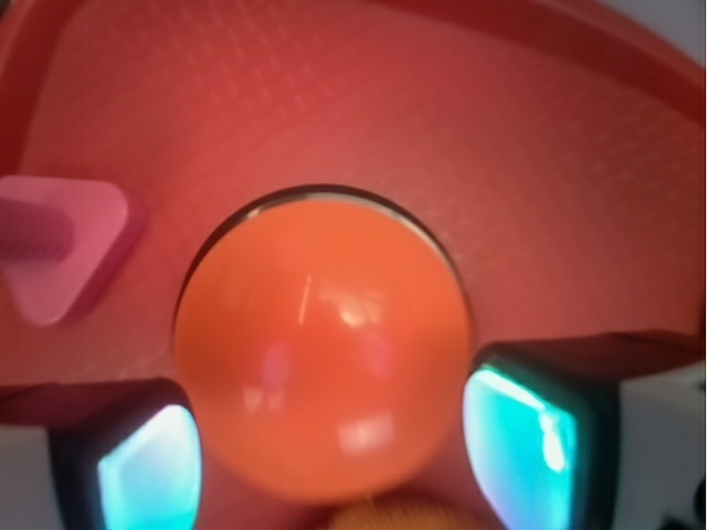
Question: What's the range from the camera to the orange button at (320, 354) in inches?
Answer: The orange button at (320, 354) sits about 3.2 inches away.

